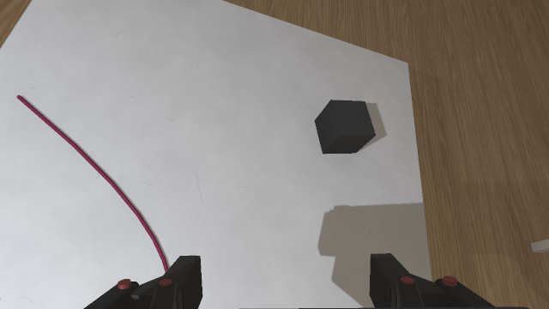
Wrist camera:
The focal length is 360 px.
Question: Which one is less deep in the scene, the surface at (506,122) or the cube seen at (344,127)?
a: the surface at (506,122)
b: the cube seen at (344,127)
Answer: b

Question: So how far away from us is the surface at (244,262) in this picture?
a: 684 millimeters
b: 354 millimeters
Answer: b

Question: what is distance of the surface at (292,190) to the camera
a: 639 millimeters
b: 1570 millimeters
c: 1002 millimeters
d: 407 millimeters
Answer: d

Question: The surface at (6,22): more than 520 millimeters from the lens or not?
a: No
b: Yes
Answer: b

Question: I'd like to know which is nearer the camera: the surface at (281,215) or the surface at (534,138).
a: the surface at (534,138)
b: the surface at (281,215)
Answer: b

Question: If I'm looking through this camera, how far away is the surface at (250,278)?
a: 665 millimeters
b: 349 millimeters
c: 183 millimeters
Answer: b

